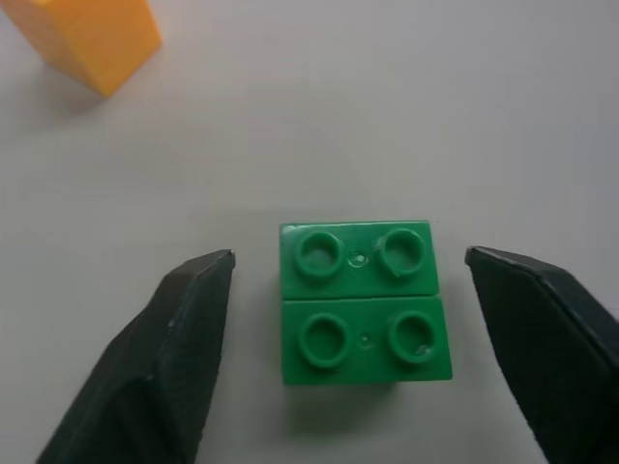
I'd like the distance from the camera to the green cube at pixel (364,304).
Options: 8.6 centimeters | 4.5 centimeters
8.6 centimeters
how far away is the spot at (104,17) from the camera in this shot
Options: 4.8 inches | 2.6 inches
4.8 inches
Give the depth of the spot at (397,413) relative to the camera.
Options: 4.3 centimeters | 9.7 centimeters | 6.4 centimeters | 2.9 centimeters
9.7 centimeters
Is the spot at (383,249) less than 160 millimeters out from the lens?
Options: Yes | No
Yes
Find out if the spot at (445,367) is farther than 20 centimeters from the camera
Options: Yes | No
No
